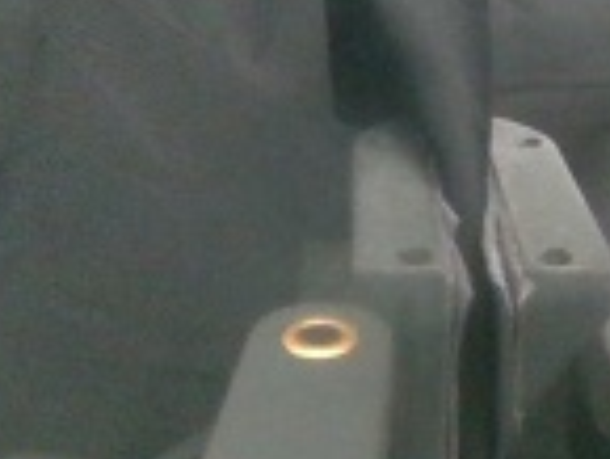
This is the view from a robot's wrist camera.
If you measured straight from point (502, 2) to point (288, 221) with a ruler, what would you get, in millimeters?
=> 78 millimeters
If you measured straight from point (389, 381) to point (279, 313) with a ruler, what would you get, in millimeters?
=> 12 millimeters
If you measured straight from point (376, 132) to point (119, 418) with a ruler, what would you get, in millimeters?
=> 57 millimeters
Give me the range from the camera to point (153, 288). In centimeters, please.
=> 14.2 centimeters
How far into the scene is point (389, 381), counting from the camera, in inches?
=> 2.7 inches
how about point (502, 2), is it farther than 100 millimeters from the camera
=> Yes
